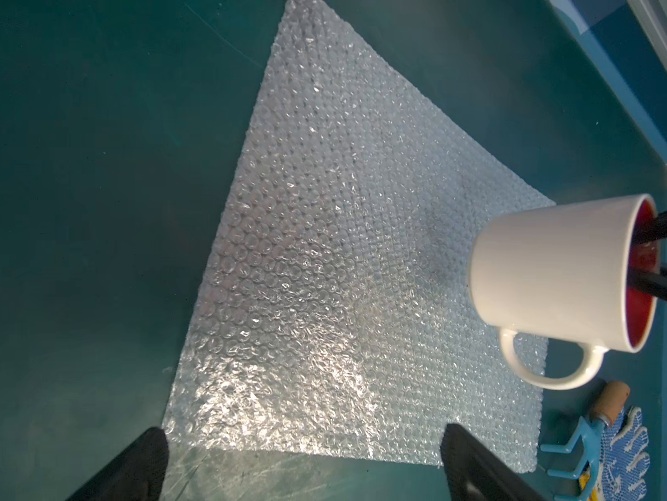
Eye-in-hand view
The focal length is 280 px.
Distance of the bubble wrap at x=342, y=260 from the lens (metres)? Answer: 0.212 meters
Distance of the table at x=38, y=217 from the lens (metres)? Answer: 0.126 meters
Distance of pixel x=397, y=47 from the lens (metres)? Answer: 0.261 meters
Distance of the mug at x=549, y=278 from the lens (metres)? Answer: 0.168 meters
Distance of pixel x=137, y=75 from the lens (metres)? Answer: 0.153 meters
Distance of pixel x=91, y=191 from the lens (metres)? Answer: 0.138 meters
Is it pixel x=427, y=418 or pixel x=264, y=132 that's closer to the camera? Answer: Pixel x=264, y=132
